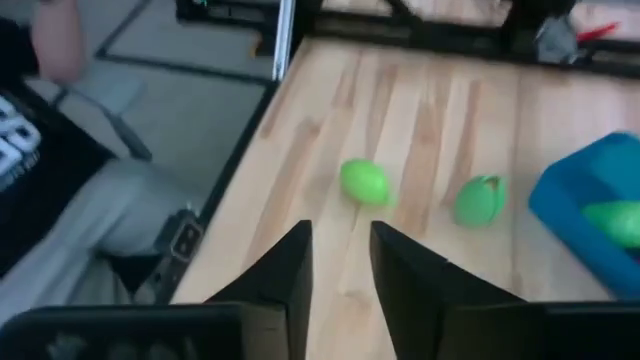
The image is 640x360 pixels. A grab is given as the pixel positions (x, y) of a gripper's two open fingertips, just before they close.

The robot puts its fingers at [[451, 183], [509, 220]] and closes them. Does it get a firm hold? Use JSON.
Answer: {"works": true}

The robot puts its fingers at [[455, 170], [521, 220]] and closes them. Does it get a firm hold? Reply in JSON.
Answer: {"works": true}

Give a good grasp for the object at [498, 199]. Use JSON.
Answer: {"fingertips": [[481, 172], [481, 229]]}

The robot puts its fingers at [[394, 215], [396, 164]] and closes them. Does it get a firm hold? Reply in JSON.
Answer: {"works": false, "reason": "slips"}

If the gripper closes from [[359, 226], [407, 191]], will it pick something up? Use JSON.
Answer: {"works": false, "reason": "slips"}

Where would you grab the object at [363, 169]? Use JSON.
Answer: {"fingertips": [[340, 204], [386, 170]]}

